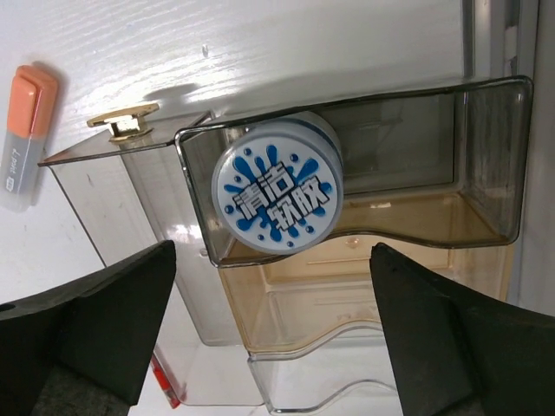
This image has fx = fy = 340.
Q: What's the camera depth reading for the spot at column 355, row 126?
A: About 21.8 centimetres.
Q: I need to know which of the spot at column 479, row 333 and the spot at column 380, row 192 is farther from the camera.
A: The spot at column 380, row 192.
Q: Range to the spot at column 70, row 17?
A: About 20.4 centimetres.
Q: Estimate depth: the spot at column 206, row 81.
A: About 21.5 centimetres.
